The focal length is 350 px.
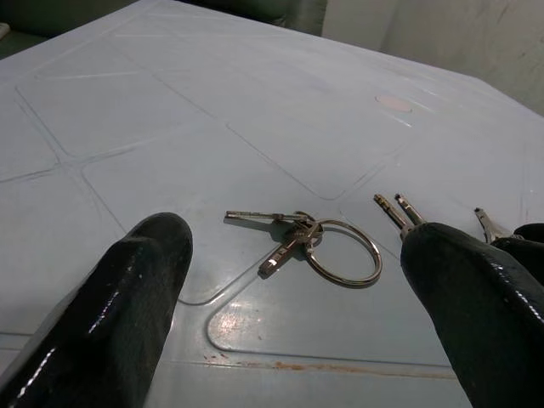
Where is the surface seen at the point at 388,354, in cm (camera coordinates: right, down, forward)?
(4.5, 6.0, 13.6)

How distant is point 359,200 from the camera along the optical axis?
0.738 feet

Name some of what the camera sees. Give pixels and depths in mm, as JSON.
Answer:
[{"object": "ringed keys", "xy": [311, 243], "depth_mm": 174}]

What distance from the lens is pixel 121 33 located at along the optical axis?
0.41 meters

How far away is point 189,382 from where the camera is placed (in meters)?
0.11

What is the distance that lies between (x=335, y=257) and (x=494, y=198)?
0.19 meters

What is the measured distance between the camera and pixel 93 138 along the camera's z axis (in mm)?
206

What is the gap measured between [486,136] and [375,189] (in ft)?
0.92

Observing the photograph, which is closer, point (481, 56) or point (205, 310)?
point (205, 310)

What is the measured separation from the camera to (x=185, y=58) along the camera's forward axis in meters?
0.39

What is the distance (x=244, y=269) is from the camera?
15.3 cm

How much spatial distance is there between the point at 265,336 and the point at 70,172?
0.424 ft

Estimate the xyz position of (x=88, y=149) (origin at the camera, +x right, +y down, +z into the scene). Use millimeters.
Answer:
(-107, -31, 196)

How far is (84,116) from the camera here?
22.4 centimetres

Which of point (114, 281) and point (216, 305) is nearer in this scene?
point (114, 281)

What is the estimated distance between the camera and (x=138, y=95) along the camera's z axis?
27.3 cm

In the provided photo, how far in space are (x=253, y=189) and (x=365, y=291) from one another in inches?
3.38

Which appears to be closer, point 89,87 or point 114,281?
point 114,281
